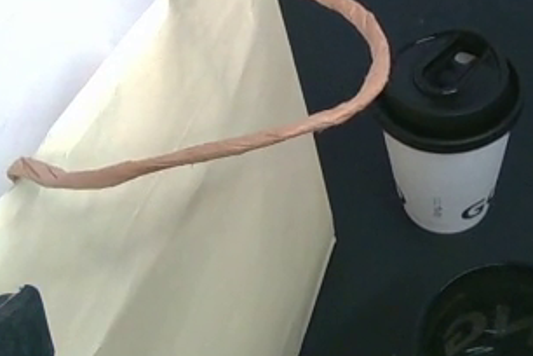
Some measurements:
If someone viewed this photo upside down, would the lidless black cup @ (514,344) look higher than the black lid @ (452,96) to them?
yes
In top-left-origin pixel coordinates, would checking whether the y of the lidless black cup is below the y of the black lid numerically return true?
no
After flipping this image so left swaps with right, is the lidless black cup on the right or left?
left
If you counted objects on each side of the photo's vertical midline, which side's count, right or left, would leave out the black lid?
left
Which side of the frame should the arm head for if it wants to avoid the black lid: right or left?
left
